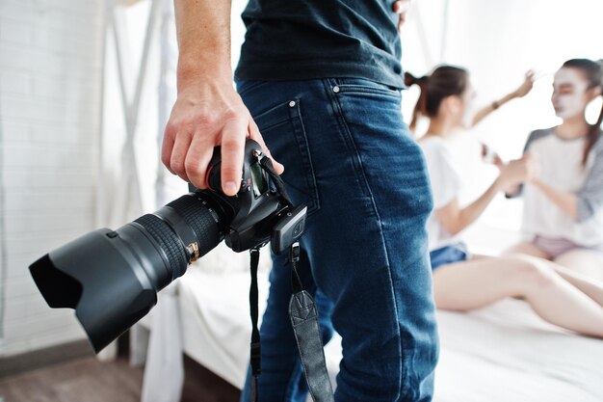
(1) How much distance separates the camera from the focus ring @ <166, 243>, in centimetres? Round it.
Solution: 65 cm
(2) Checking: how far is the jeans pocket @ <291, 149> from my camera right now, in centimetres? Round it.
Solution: 73 cm
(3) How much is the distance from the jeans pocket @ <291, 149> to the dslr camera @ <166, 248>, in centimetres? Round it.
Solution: 21 cm
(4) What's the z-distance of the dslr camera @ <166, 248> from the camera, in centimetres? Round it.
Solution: 65 cm
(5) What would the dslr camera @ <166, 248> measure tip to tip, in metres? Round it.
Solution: 0.31 m
